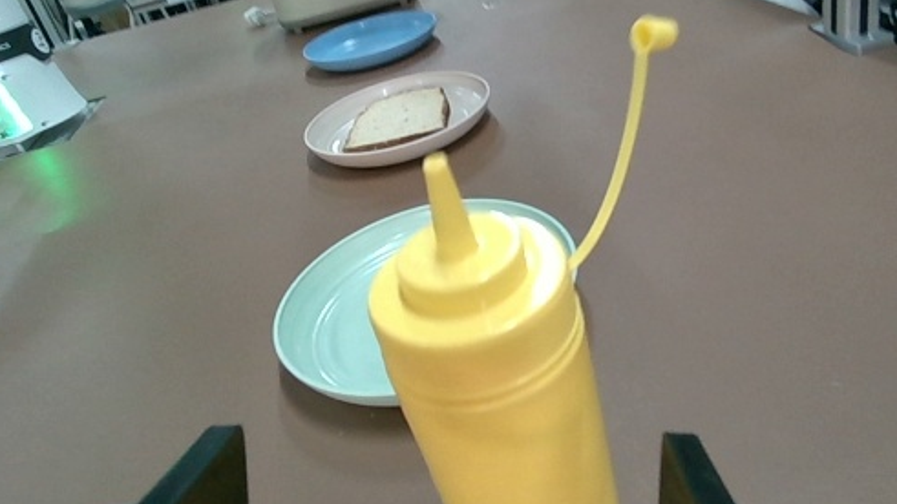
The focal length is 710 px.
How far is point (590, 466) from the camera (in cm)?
22.6
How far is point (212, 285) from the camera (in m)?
0.56
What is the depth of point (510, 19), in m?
1.04
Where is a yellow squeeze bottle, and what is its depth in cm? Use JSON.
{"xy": [475, 315], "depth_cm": 18.7}
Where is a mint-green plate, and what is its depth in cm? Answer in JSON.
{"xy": [326, 342], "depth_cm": 44.4}
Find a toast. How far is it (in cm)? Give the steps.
Location: (406, 115)
Edge pixels: (347, 136), (447, 102)
Size in the image = sqrt((447 - 347)^2 + (136 - 102)^2) = 106 px
True size: about 11.0 cm
Distance from the camera = focal length * true size / size in the image = 710 * 11.0 / 106 = 73.7 cm
